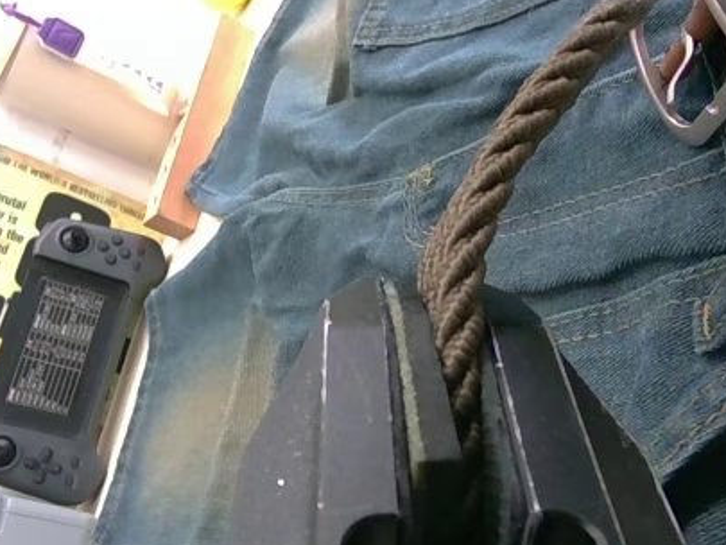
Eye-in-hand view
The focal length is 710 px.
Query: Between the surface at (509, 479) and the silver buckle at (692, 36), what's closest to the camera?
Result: the surface at (509, 479)
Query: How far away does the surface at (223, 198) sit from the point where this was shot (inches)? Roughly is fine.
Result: 20 in
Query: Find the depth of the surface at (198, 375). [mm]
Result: 427 mm
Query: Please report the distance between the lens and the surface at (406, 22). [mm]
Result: 357 mm
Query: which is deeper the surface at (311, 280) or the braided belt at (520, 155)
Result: the surface at (311, 280)
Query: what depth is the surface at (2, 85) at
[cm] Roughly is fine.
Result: 57 cm
